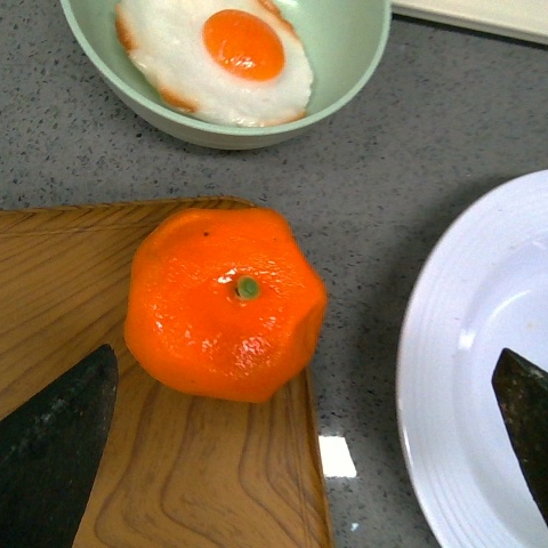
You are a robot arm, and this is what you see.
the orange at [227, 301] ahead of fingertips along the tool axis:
42 mm
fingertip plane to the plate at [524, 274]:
118 mm
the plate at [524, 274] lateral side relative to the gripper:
right
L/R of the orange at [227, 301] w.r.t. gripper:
left
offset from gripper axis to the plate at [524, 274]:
right 123 mm, down 44 mm
